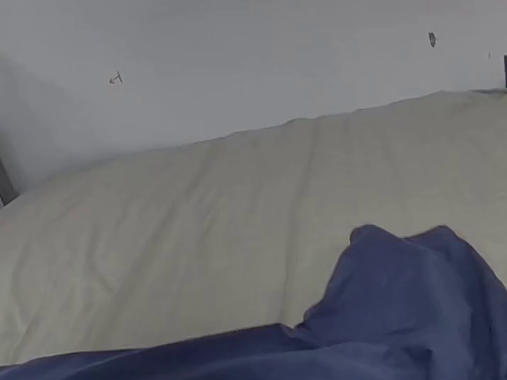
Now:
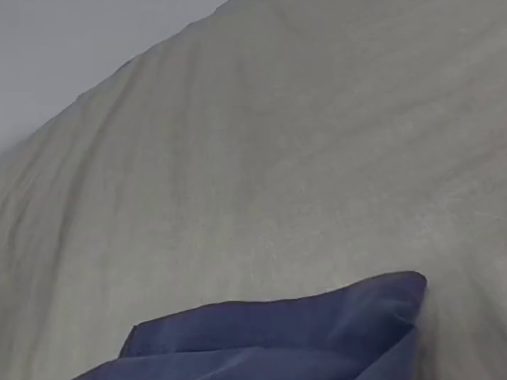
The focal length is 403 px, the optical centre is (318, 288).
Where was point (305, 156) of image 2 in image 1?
out of view
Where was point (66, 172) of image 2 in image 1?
[264, 207]
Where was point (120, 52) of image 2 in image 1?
[284, 109]
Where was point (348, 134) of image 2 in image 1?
out of view
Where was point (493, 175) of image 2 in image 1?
out of view
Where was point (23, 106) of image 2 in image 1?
[174, 118]
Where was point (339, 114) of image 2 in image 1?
out of view
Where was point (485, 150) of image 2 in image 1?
out of view
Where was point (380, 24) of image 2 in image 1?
out of view
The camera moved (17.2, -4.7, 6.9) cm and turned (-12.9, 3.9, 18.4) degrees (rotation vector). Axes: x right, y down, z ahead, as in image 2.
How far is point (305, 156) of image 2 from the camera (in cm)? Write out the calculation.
Match in image 1: out of view, so can't triangulate
Estimated depth ≈ 27.1 cm
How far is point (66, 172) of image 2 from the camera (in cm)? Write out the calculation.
Match in image 1: (264, 207)
Lens distortion: too large to triangulate
Estimated depth ≈ 46.2 cm
